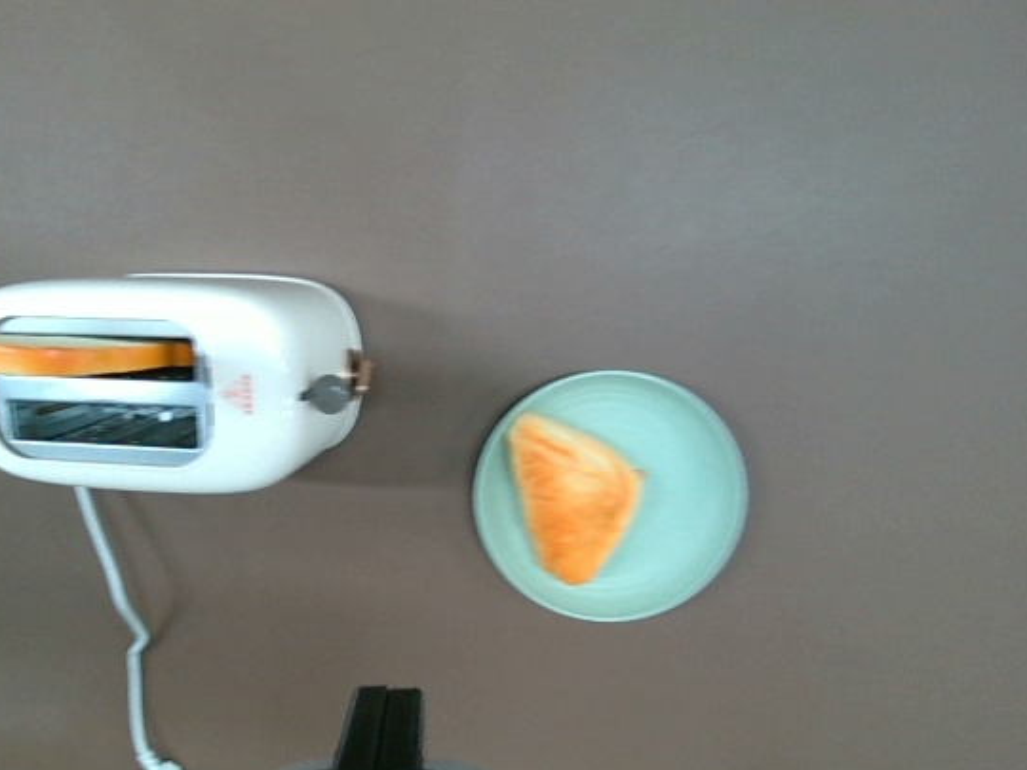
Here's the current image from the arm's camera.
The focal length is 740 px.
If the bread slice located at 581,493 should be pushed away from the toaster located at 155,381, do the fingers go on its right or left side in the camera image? left
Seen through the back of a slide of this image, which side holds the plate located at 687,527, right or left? left
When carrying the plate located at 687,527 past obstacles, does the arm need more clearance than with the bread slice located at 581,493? yes
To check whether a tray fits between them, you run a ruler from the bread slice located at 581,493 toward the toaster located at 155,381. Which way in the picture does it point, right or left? left
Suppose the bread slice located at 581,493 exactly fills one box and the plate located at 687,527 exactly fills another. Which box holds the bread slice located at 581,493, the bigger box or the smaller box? the smaller box
